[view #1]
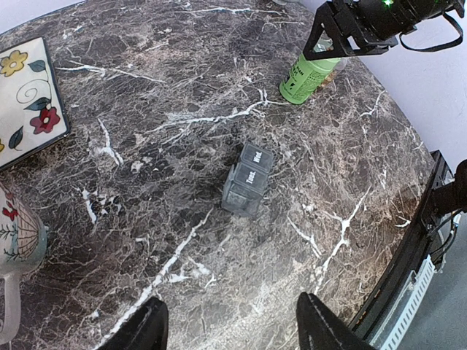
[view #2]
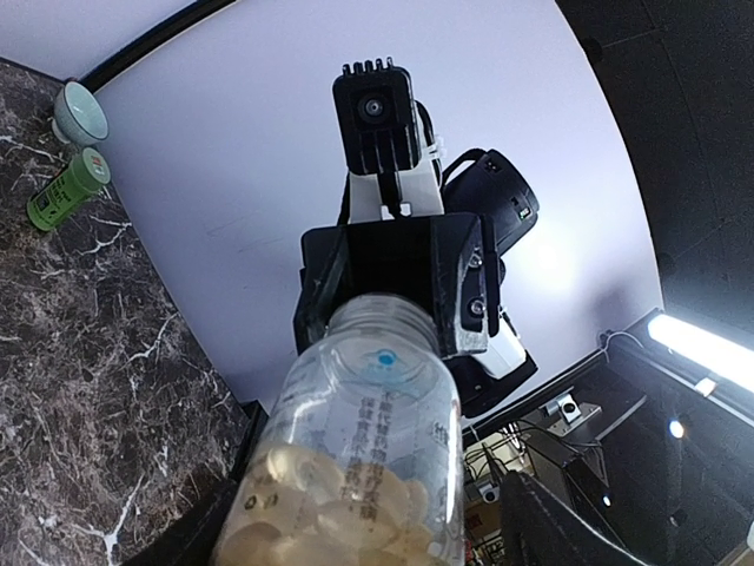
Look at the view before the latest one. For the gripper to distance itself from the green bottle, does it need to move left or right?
left
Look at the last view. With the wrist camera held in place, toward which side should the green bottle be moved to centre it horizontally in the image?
right
